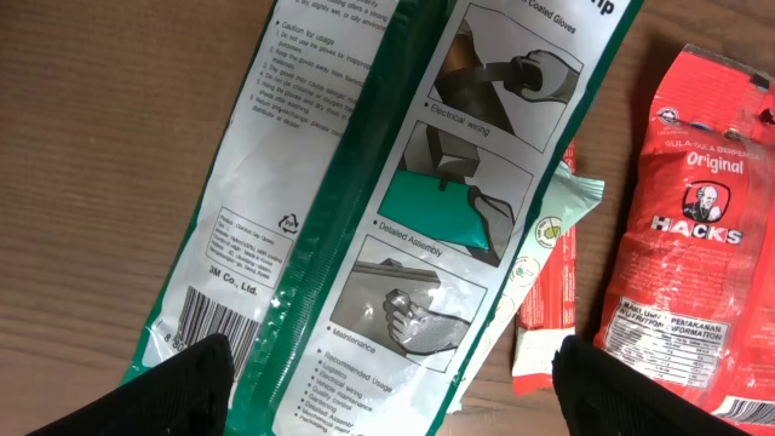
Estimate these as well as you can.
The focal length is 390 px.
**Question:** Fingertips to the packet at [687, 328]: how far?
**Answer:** Distance is 15 centimetres.

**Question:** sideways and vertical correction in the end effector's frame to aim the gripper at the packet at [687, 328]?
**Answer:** The alignment correction needed for the packet at [687, 328] in the gripper's own frame is 13 centimetres to the right and 4 centimetres down.

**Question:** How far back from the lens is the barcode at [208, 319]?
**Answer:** It's 17 centimetres away.

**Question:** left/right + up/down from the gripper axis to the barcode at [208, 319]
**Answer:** Move 8 centimetres to the left and 4 centimetres down.

